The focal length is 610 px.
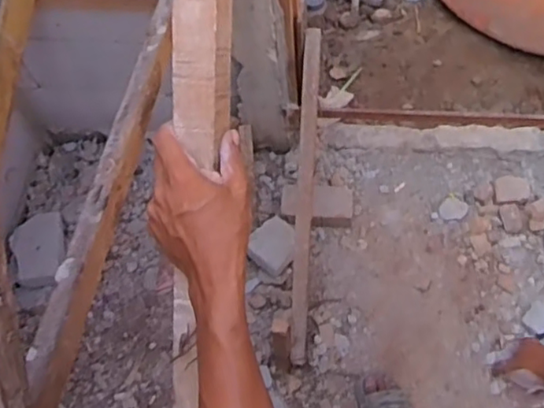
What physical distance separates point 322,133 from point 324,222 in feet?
1.100

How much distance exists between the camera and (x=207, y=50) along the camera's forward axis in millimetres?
522

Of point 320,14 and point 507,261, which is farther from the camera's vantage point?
point 320,14

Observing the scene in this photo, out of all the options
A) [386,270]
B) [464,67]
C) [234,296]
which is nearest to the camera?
[234,296]

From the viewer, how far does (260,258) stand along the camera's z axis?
1738mm

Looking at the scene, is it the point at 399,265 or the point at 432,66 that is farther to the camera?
the point at 432,66

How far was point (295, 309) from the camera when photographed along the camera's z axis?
1.551 meters

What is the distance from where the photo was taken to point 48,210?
189.8 cm

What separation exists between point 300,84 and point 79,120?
2.381 ft

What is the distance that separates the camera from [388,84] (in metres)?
2.161

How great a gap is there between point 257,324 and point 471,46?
1.314 meters

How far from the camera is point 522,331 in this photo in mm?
1657

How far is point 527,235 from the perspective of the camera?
70.78 inches

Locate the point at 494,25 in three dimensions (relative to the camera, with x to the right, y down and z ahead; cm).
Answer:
(81.6, -65.6, 218.6)

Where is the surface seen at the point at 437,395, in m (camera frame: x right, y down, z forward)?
(0.446, 0.515, 1.611)

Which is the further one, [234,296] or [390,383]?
[390,383]

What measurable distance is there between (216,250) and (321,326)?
122.5 cm

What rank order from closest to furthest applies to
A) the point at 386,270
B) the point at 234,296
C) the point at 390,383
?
the point at 234,296, the point at 390,383, the point at 386,270

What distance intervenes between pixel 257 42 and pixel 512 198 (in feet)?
3.049

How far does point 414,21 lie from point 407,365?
1343 mm

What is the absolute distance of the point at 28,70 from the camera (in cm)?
172.7

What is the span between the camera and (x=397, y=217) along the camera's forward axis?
1.847 m

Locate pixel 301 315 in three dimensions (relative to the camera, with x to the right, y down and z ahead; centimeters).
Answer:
(7.6, 28.4, 154.0)
